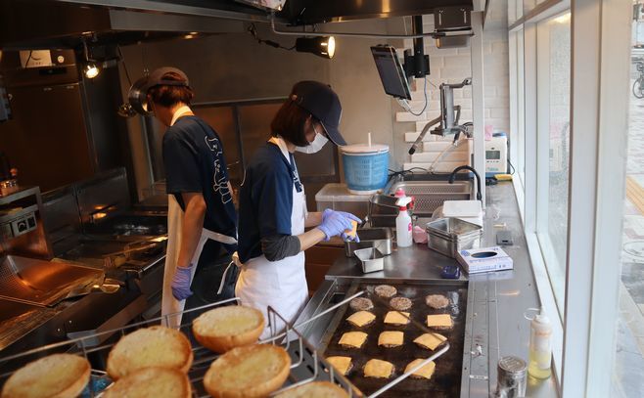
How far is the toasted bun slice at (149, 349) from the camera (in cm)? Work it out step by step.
Edges: (106, 359), (192, 351)
Real size ≈ 15.5 cm
Size in pixels = √((192 - 106)² + (359 - 351)²) = 86 px
Focal length ≈ 530 px
Depth = focal length · real size / size in pixels = 530 · 15.5 / 86 = 95.5 cm
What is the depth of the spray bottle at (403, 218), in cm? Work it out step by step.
Edges: (404, 196), (404, 247)
Real size ≈ 25.4 cm
Size in pixels = 247 - 196 = 51 px
Depth = focal length · real size / size in pixels = 530 · 25.4 / 51 = 264.0 cm
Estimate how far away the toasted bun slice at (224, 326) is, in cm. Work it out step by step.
Edges: (194, 338), (264, 316)
Real size ≈ 13.9 cm
Size in pixels = √((264 - 194)² + (338 - 316)²) = 73 px
Depth = focal length · real size / size in pixels = 530 · 13.9 / 73 = 100.9 cm
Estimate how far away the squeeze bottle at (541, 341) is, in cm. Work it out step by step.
Edges: (541, 311), (539, 379)
Real size ≈ 19.1 cm
Size in pixels = √((541 - 539)² + (379 - 311)²) = 68 px
Depth = focal length · real size / size in pixels = 530 · 19.1 / 68 = 148.9 cm
